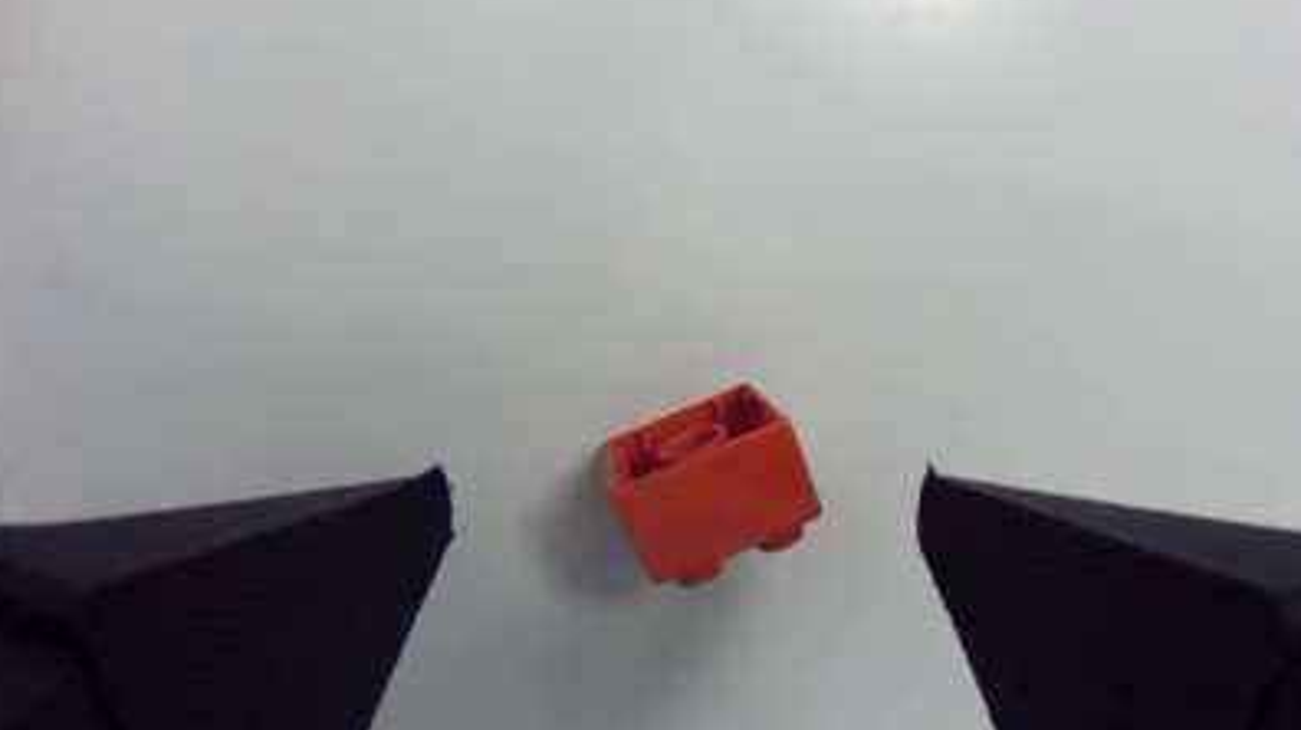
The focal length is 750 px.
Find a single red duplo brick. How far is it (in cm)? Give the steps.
Pixel: (714, 488)
Endpoints: (621, 525), (800, 449)
Span in pixels = sqrt((800 - 621)^2 + (525 - 449)^2) = 194 px
Physical span ≈ 3.2 cm
Depth = focal length * physical span / span in pixels = 750 * 3.2 / 194 = 12.4 cm
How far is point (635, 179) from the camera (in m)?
0.14
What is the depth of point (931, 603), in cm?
16.1
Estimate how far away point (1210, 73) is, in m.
0.16
